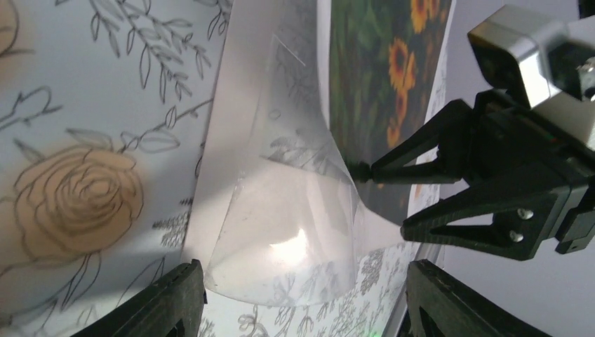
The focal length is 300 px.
What's the z-distance of point [131, 292] from the camera? A rough figure will do.
=> 3 in
Range to point [323, 184]? A rough figure will do.
=> 6 in
Find how much deeper point [333, 162] is than point [109, 309] in this image. A rough figure will do.
=> 4 in
What's the straight distance from point [333, 162] over to point [131, 292]? A rough figure will do.
=> 5 in
Please tell me the depth of point [198, 100] as seen from the camera. A rough figure will do.
=> 4 in
Relative to the camera, is point [516, 24] nearer than point [194, 124]? Write 1 for yes and 0 for no.
=> 0
Kindly provide the distance between point [516, 24] and point [194, 124]. A rough figure will do.
=> 6 in
